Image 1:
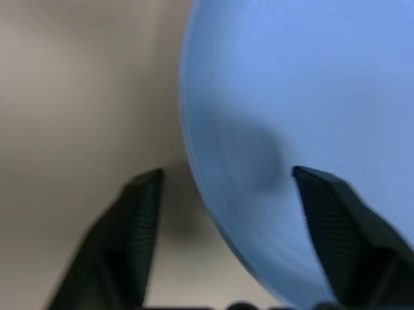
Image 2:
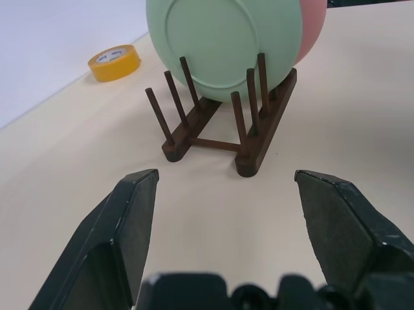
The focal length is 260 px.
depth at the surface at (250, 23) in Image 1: 10.7 cm
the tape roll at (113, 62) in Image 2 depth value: 52.3 cm
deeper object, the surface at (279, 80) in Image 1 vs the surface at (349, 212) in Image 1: the surface at (279, 80) in Image 1
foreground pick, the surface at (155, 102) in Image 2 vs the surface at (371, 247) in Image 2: the surface at (371, 247) in Image 2
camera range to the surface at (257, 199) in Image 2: 23.7 cm
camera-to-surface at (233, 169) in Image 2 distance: 27.4 cm
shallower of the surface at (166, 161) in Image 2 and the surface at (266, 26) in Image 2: the surface at (266, 26) in Image 2
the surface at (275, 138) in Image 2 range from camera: 29.3 cm
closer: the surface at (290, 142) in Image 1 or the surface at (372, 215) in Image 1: the surface at (372, 215) in Image 1
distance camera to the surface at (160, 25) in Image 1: 11.0 cm
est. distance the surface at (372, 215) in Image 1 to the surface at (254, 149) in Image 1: 4.9 cm
